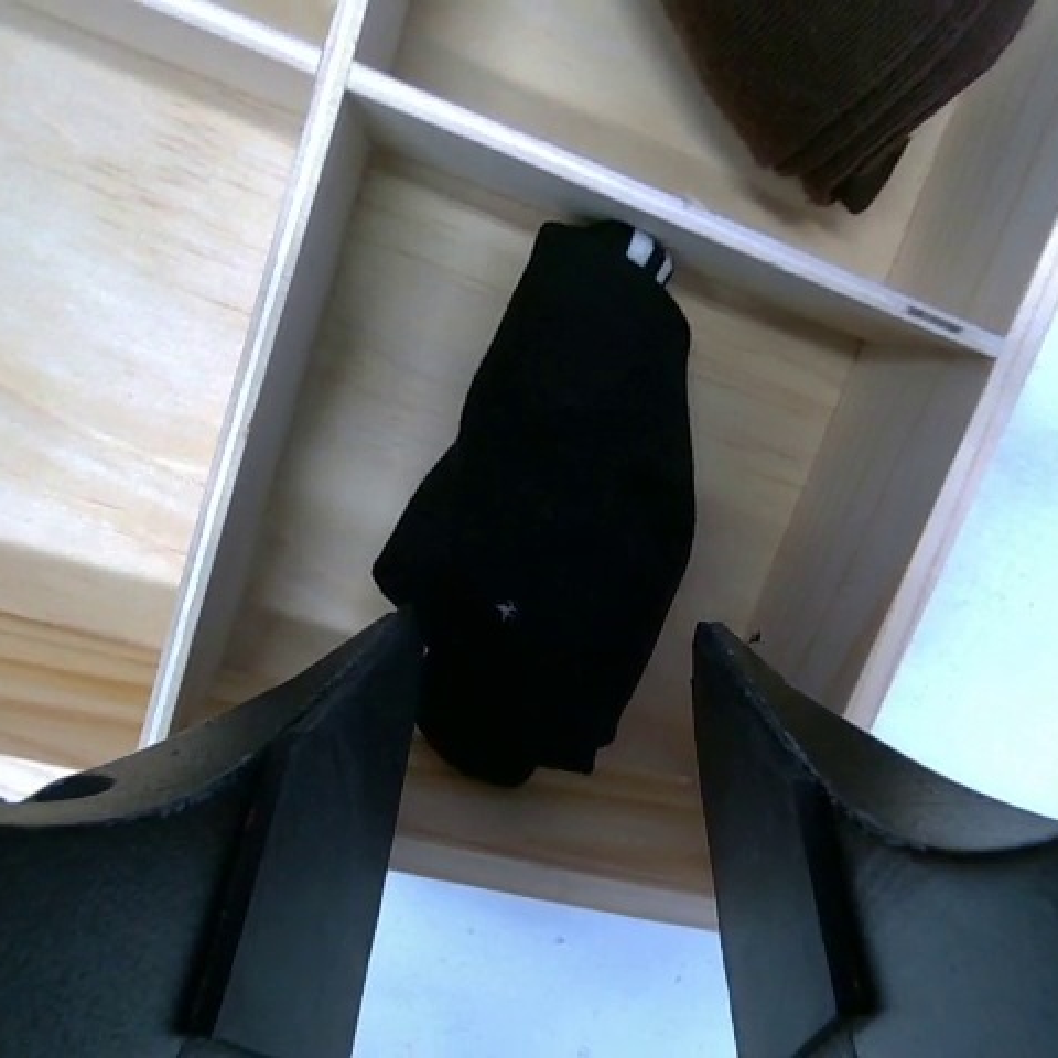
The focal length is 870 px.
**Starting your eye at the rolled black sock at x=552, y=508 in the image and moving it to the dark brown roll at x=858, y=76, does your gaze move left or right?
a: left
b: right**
b: right

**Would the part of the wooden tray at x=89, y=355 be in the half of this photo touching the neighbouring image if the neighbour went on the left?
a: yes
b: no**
a: yes

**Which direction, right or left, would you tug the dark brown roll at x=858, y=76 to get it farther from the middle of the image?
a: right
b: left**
a: right

